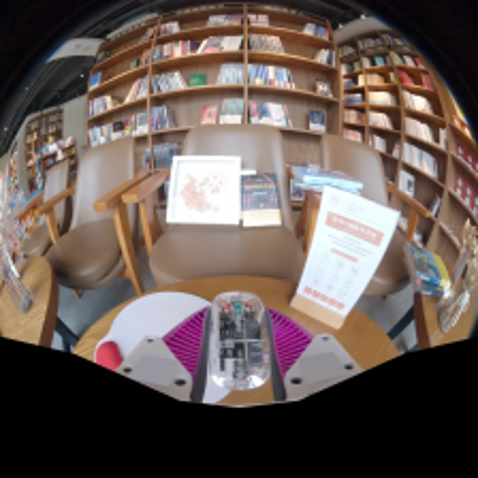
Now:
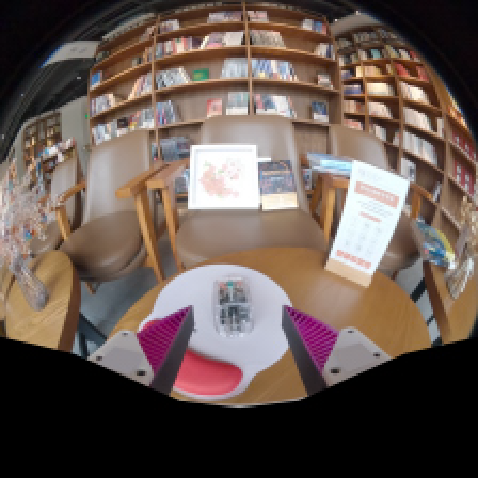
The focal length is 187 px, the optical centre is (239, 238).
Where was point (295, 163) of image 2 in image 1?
[281, 176]
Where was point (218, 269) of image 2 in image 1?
[174, 298]
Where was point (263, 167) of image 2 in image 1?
[246, 181]
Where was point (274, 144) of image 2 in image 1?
[260, 155]
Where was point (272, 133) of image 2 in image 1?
[258, 144]
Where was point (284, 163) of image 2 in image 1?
[270, 176]
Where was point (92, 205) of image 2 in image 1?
[80, 211]
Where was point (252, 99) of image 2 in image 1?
[247, 106]
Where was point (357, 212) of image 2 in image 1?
[328, 248]
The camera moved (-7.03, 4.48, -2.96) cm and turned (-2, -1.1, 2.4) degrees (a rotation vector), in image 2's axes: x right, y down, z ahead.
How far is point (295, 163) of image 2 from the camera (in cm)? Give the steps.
Same point in image 1: (281, 176)
Lens distortion: too large to triangulate
Depth ≈ 77.9 cm
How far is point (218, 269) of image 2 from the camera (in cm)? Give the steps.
Same point in image 1: (174, 298)
Lens distortion: too large to triangulate
Depth ≈ 35.8 cm
